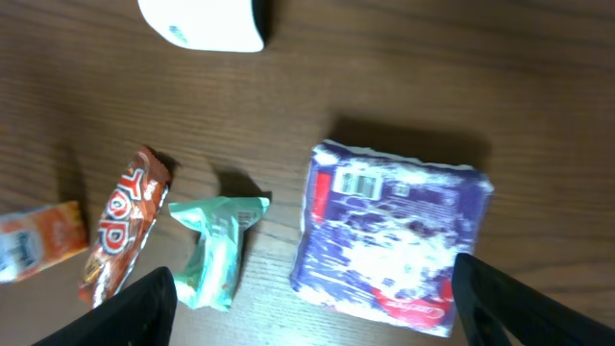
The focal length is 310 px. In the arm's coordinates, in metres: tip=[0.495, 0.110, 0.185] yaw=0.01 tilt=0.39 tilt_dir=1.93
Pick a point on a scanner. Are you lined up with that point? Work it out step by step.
Scanner: at (201, 23)
Where the gripper would land: (331, 206)
Offset right in the picture ~ -0.095 m
Offset up in the picture ~ 0.133 m
Picture right, in the arm's axes = (cos(yaw), sin(yaw)) = (cos(0.01), sin(0.01)) = (1.000, 0.010)
Picture up, in the arm's axes = (-sin(yaw), cos(yaw)) = (-0.010, 1.000)
Move = offset right * picture right + offset up * picture up = -0.095 * (1.000, 0.010) + 0.133 * (-0.010, 1.000) = (-0.096, 0.132) m
Goal = tip + move = (0.495, 0.110) + (-0.096, 0.132) = (0.399, 0.242) m
Distance to move = sqrt((-0.096)**2 + 0.132**2) = 0.163 m
Lined up (within 0.02 m)? 0.163 >= 0.02, so no
